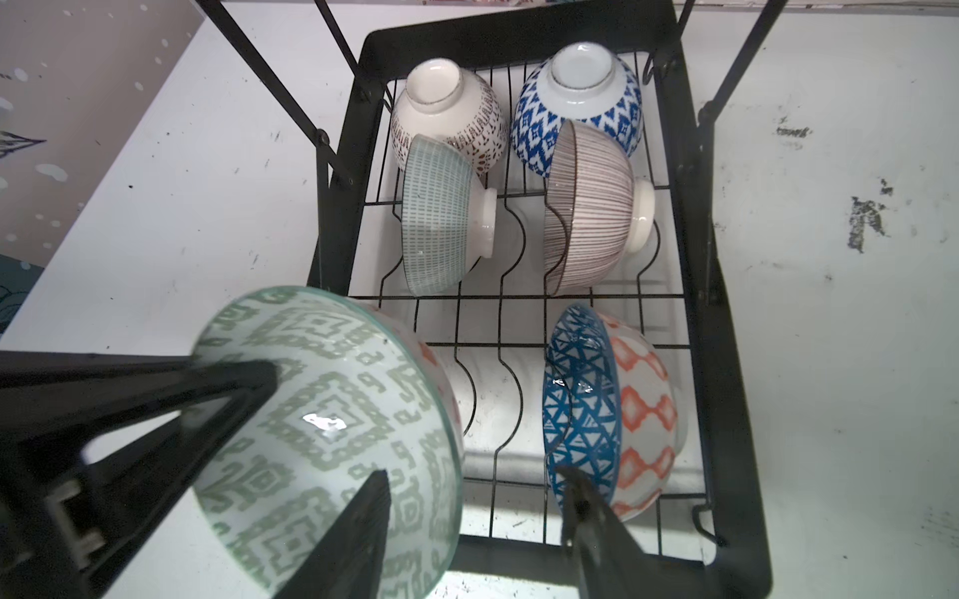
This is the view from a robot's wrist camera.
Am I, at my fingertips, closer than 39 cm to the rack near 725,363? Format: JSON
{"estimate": true}
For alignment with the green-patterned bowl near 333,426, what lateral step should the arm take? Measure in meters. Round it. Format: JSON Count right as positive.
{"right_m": -0.07}
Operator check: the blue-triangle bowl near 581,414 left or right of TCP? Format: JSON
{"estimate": "right"}
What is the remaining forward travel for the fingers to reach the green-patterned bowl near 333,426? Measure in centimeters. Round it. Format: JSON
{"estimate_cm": 6}
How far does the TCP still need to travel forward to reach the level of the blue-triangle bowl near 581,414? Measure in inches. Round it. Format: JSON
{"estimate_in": 5}
